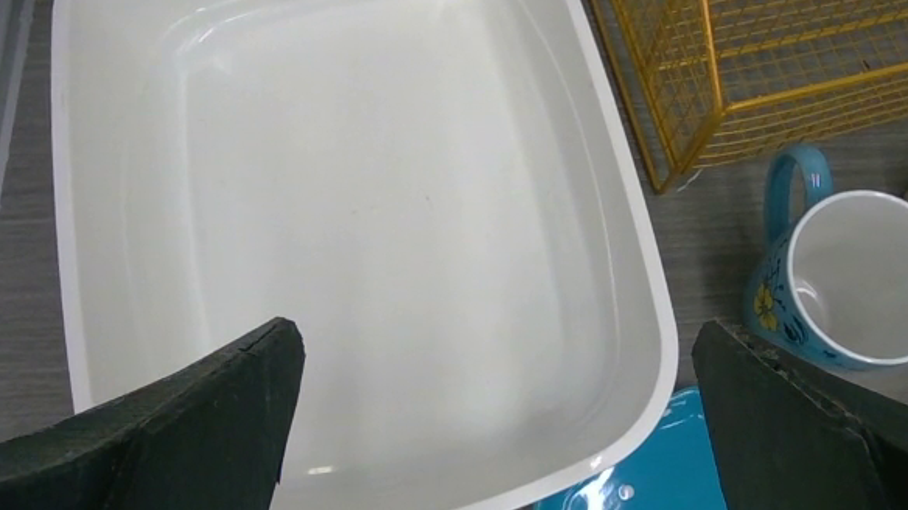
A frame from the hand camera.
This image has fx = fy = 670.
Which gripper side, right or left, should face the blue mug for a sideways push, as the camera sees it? right
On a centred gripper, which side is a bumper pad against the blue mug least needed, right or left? left
